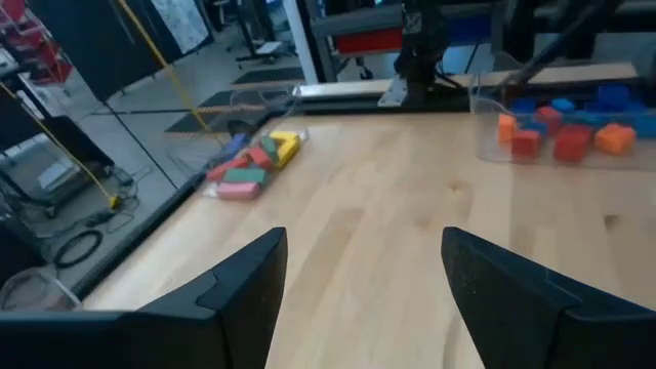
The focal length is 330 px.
The distance from the camera to the spot at pixel x=54, y=224 comes out to 2.54 m.
The photo places the spot at pixel x=303, y=270 at a depth of 0.43 m.
Between the spot at pixel x=27, y=131 and the spot at pixel x=432, y=187, the one lying at greater depth is the spot at pixel x=27, y=131.
Along the optical axis, the spot at pixel x=92, y=66 lies beyond the spot at pixel x=382, y=18 by 2.15 m.
From the lens, the spot at pixel x=128, y=70 is about 4.84 m away.
